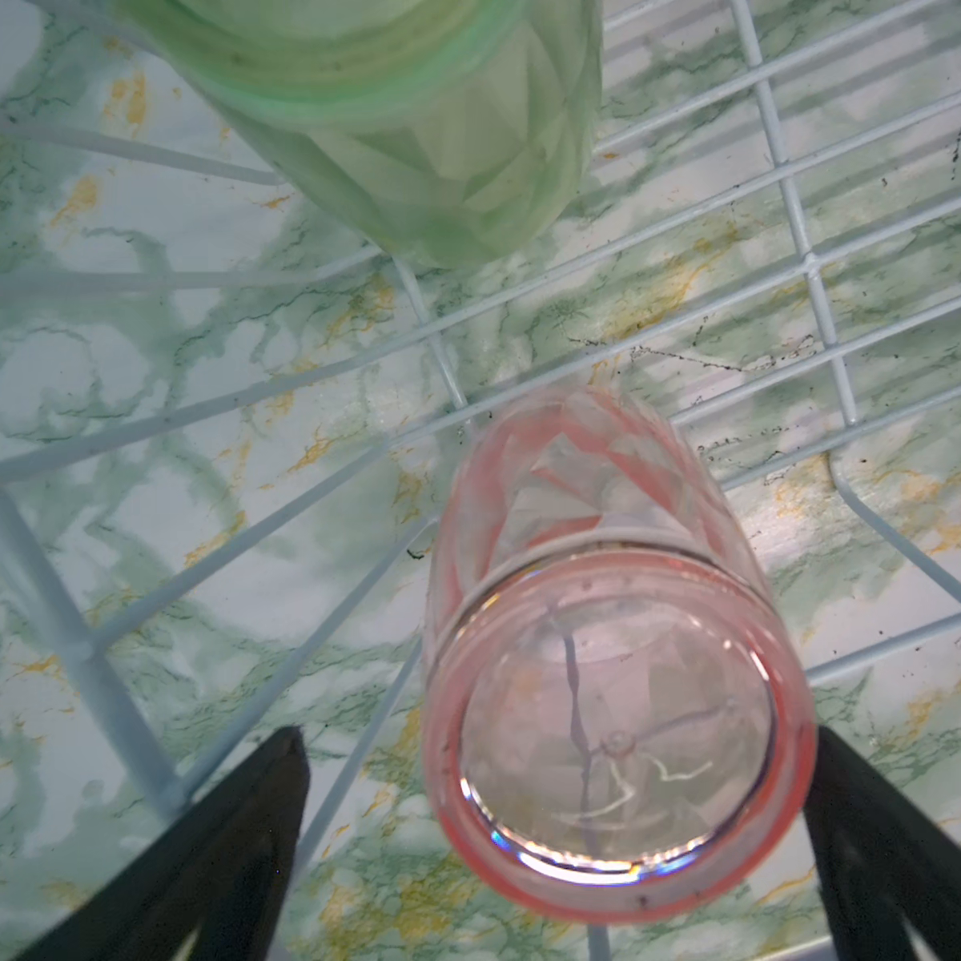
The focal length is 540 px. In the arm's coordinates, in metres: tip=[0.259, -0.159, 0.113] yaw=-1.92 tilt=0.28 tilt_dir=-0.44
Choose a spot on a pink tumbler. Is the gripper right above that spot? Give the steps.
Pink tumbler: at (657, 778)
Where the gripper would land: (544, 756)
Error right in the picture ≈ 0.018 m
Error up in the picture ≈ 0.002 m
Picture right, in the arm's axes = (cos(yaw), sin(yaw)) = (cos(-1.92), sin(-1.92)) = (-0.342, -0.940)
Picture up, in the arm's axes = (-sin(yaw), cos(yaw)) = (0.940, -0.342)
Move = error right * picture right + error up * picture up = 0.018 * (-0.342, -0.940) + 0.002 * (0.940, -0.342) = (-0.004, -0.018) m
Target = tip + move = (0.259, -0.159) + (-0.004, -0.018) = (0.255, -0.177) m
Length of the move = sqrt((-0.004)^2 + (-0.018)^2) = 0.018 m
Lined up (within 0.02 m)? 0.018 < 0.02, so yes
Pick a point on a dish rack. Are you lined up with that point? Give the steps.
Dish rack: at (171, 786)
Where the gripper would land: (544, 756)
Error right in the picture ≈ -0.058 m
Error up in the picture ≈ 0.003 m
Picture right, in the arm's axes = (cos(yaw), sin(yaw)) = (cos(-1.92), sin(-1.92)) = (-0.342, -0.940)
Picture up, in the arm's axes = (-sin(yaw), cos(yaw)) = (0.940, -0.342)
Move = error right * picture right + error up * picture up = -0.058 * (-0.342, -0.940) + 0.003 * (0.940, -0.342) = (0.023, 0.053) m
Target = tip + move = (0.259, -0.159) + (0.023, 0.053) = (0.282, -0.106) m
Length of the move = sqrt(0.023^2 + 0.053^2) = 0.058 m
Lined up (within 0.02 m)? 0.058 >= 0.02, so no
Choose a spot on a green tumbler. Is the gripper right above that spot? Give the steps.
Green tumbler: at (422, 108)
Where the gripper would land: (544, 756)
Error right in the picture ≈ -0.015 m
Error up in the picture ≈ 0.094 m
Picture right, in the arm's axes = (cos(yaw), sin(yaw)) = (cos(-1.92), sin(-1.92)) = (-0.342, -0.940)
Picture up, in the arm's axes = (-sin(yaw), cos(yaw)) = (0.940, -0.342)
Move = error right * picture right + error up * picture up = -0.015 * (-0.342, -0.940) + 0.094 * (0.940, -0.342) = (0.093, -0.018) m
Target = tip + move = (0.259, -0.159) + (0.093, -0.018) = (0.352, -0.177) m
Length of the move = sqrt(0.093^2 + (-0.018)^2) = 0.095 m
Lined up (within 0.02 m)? 0.095 >= 0.02, so no
